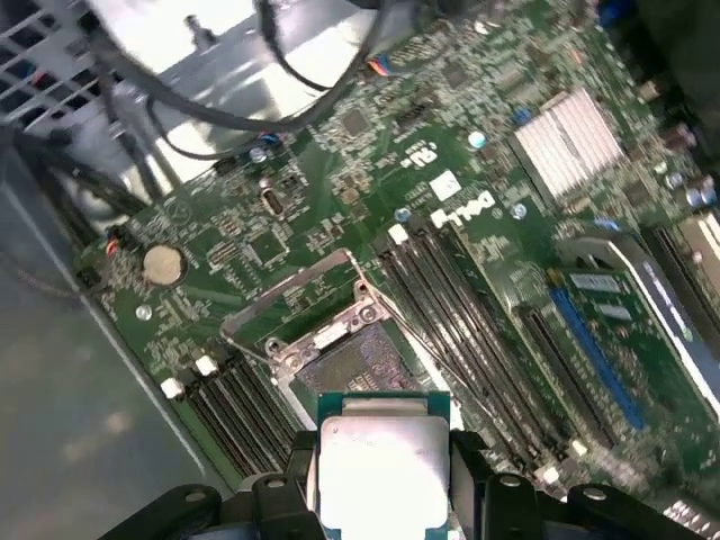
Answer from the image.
**Question:** For my depth test, please say which of point (632,93) and point (650,336) is the farther object.
**Answer:** point (632,93)

**Question:** Along the viewing direction, how far away is point (525,450)?
**Answer:** roughly 9.6 inches

**Question:** What is the distance between the camera and point (228,316)?
**Answer:** roughly 9.3 inches

**Question:** How far off is point (153,146) from whoever took this picture?
**Answer:** roughly 9.6 inches

**Question:** Can you measure point (650,336) to point (228,316)?
**Answer:** roughly 7.7 inches

**Question:** What depth would a depth sensor at the camera report for point (532,464)?
**Answer:** roughly 9.4 inches

**Question:** how far away is point (81,459) from the camera in this shot
**Answer:** roughly 8.7 inches

